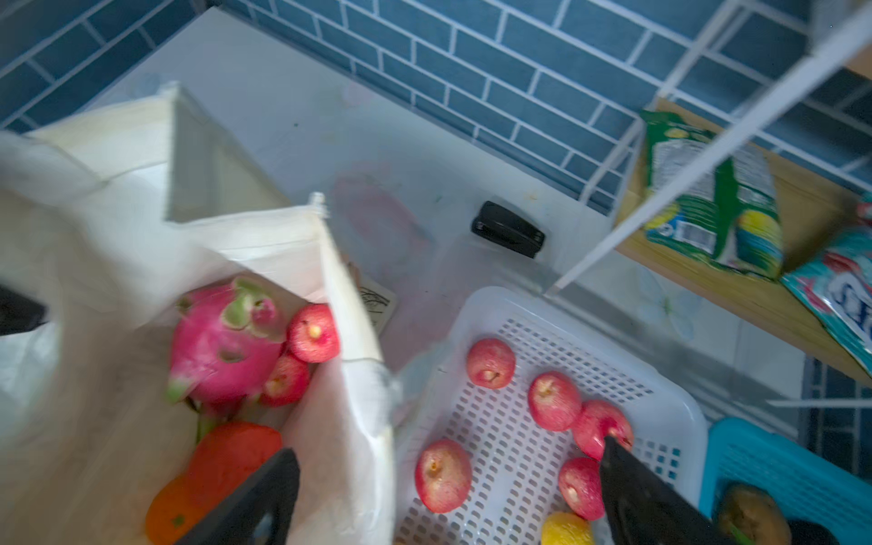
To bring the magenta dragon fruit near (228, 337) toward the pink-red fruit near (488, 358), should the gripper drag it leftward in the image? no
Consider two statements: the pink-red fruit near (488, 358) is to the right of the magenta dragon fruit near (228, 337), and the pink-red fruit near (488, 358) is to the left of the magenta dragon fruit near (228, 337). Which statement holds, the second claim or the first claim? the first claim
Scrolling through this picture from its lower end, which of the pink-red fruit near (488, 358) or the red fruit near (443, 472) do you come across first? the red fruit
